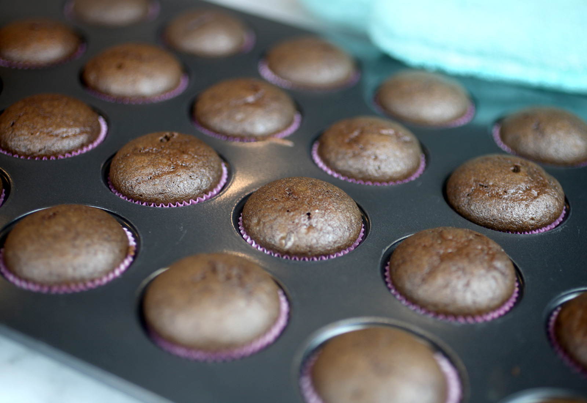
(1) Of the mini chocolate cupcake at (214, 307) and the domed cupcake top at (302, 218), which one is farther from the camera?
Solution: The domed cupcake top
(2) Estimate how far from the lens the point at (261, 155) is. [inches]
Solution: ~13.0in
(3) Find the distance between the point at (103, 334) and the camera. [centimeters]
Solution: ~24.9cm
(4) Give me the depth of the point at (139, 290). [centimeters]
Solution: ~26.4cm
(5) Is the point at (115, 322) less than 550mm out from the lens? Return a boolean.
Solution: True
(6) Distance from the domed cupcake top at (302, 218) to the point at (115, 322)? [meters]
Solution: ~0.082m
